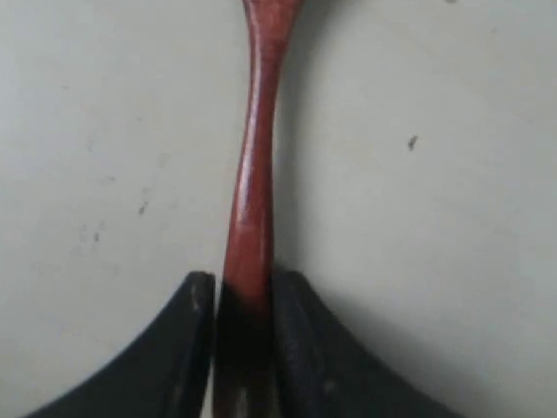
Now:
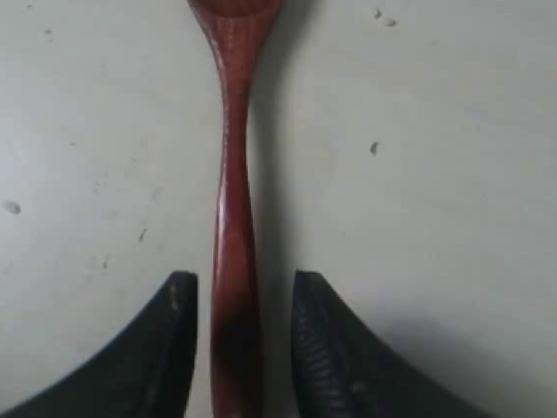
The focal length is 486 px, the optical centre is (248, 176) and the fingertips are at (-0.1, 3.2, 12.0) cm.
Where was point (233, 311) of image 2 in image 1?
[245, 308]
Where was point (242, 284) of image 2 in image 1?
[256, 281]
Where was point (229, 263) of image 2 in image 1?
[244, 257]
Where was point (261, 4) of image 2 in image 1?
out of view
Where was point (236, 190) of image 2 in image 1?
[259, 177]
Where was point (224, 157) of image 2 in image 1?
[248, 136]
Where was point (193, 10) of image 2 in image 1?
out of view
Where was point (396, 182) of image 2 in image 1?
[430, 184]
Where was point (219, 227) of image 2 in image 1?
[236, 217]
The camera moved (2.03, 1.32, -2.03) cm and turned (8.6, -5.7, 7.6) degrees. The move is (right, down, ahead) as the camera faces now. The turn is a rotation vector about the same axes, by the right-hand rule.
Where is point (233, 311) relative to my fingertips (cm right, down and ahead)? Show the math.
In image 1: (245, 308)
Lens distortion: small
Corrected for the turn = (245, 308) rotated by (-8.6, 5.7, -7.6) degrees = (318, 387)
Disparity in x = 318 − 233 = 85 px
Pixels from centre = 318 − 248 = 70 px
Depth = (focal length × move right − pixels from centre × move ahead) / disparity = (486 × 2.03 − 70 × (-2.03)) / 85 = (986.58 − (-142.1)) / 85 = 1128.68 / 85 = 13.3 cm
Right of the camera = (x − centre x) × depth / focal length = (233 − 248) × 13.3 / 486 = -0.4 cm
Down from the camera = (y − centre y) × depth / focal length = (311 − 176) × 13.3 / 486 = 3.7 cm
From the fingertips = (right, down, depth) − fingertips = (-0.4, 3.7, 13.3) − (-0.1, 3.2, 12.0) = (-0.3, 0.5, 1.3) cm
Between the fingers? maybe
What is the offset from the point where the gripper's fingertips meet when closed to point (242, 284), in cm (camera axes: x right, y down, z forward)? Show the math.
In image 1: (256, 281)
Lens distortion: small
Corrected for the turn = (256, 281) rotated by (-8.6, 5.7, -7.6) degrees = (326, 356)
Disparity in x = 326 − 242 = 84 px
Pixels from centre = 326 − 248 = 78 px
Depth = (focal length × move right − pixels from centre × move ahead) / disparity = (486 × 2.03 − 78 × (-2.03)) / 84 = (986.58 − (-158.34)) / 84 = 1144.92 / 84 = 13.6 cm
Right of the camera = (x − centre x) × depth / focal length = (242 − 248) × 13.6 / 486 = -0.2 cm
Down from the camera = (y − centre y) × depth / focal length = (284 − 176) × 13.6 / 486 = 3.0 cm
From the fingertips = (right, down, depth) − fingertips = (-0.2, 3.0, 13.6) − (-0.1, 3.2, 12.0) = (-0.1, -0.2, 1.6) cm
Between the fingers? no
